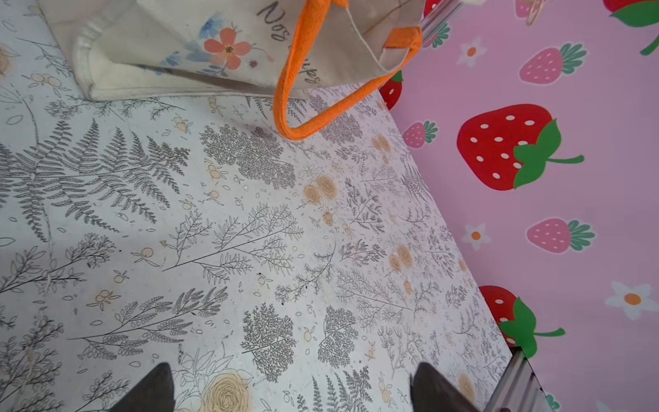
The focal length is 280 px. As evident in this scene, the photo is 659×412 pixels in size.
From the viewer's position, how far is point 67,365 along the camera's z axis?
151 mm

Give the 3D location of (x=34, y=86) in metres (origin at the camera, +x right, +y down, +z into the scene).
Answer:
(-0.243, -0.093, 0.205)

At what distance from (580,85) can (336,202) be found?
1.709 feet

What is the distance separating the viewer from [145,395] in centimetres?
7.0

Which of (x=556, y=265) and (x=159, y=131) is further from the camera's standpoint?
(x=556, y=265)

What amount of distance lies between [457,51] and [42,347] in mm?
851

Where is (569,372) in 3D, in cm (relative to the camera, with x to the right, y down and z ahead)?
(45.7, 30.1, 58.0)

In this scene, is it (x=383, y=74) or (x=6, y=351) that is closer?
(x=6, y=351)

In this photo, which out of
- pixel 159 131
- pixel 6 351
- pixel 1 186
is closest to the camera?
pixel 6 351

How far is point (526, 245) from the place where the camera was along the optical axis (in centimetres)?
62.4

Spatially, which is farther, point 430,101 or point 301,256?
point 430,101

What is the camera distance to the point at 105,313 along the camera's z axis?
175mm

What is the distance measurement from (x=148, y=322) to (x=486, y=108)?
29.04 inches

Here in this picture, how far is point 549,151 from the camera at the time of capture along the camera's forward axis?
0.604 metres

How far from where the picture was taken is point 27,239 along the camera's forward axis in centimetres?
16.3

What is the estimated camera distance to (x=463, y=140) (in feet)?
2.297

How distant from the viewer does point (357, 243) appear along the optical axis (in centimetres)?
40.6

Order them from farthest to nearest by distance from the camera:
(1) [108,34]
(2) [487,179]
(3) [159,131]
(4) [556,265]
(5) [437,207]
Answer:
(5) [437,207]
(2) [487,179]
(4) [556,265]
(3) [159,131]
(1) [108,34]

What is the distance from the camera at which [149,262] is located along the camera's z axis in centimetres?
20.8

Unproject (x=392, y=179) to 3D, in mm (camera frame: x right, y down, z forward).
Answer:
(122, -47, 575)

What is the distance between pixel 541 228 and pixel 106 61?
748 mm

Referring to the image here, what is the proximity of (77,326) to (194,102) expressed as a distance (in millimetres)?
243
